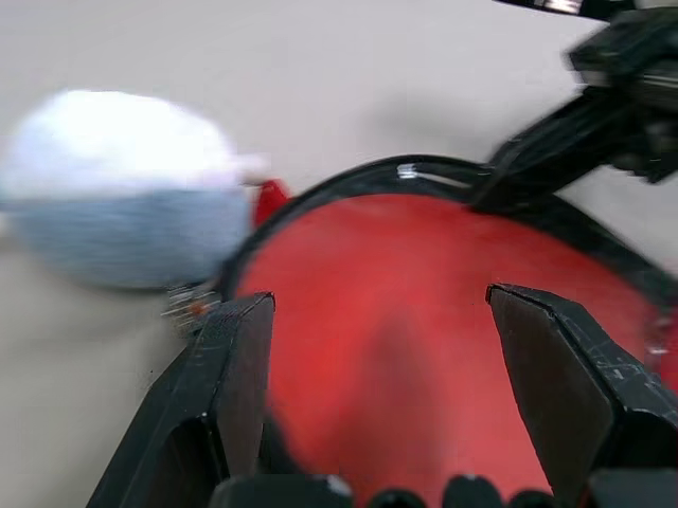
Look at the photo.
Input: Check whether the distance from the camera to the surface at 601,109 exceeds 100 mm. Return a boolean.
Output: true
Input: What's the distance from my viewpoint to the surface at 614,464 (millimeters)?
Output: I'd say 62 mm.
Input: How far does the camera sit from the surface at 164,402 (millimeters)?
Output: About 61 mm from the camera.
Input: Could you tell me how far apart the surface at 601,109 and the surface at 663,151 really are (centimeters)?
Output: They're about 2.9 cm apart.
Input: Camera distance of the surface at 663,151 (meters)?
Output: Close to 0.165 m.
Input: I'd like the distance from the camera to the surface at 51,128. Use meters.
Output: 0.135 m from the camera.
